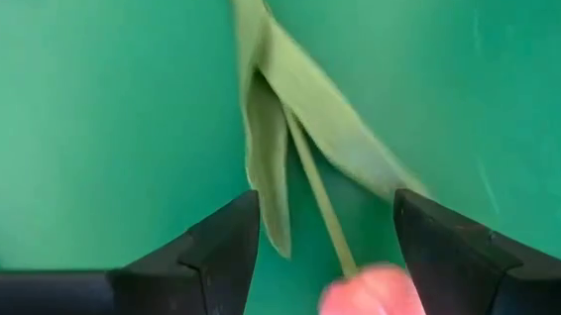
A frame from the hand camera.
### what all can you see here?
there's a pink flower with a green stem and leaves, a shiny green surface, and two black gripper fingers.

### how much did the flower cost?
i can't tell its price from a photo.

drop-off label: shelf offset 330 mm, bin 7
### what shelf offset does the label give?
the label gives a shelf offset of 330 mm.

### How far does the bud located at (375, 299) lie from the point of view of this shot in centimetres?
10.5

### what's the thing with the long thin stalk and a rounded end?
it looks like a flower, possibly an artificial one.

